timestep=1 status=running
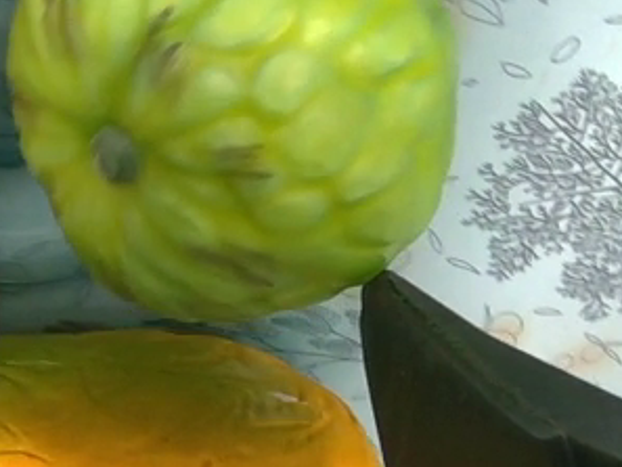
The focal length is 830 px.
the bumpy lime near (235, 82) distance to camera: 0.105 m.
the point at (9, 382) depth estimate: 0.173 m.
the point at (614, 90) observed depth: 0.208 m.
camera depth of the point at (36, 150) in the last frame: 0.127 m.
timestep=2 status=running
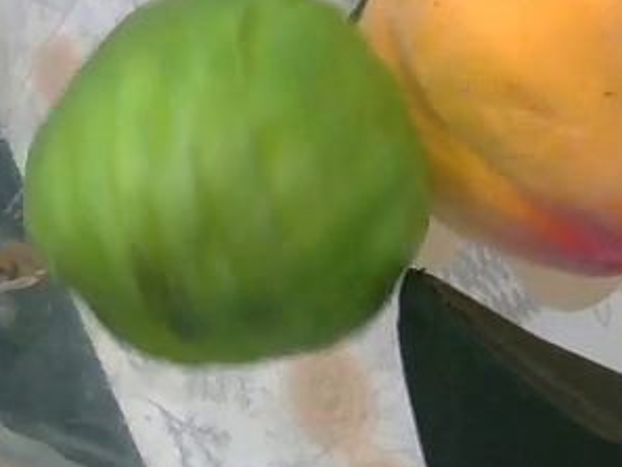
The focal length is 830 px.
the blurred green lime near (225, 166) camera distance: 0.126 m.
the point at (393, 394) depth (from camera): 0.306 m.
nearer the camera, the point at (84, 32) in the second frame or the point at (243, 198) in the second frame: The point at (243, 198) in the second frame.
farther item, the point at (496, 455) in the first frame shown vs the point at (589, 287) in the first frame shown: The point at (589, 287) in the first frame shown.
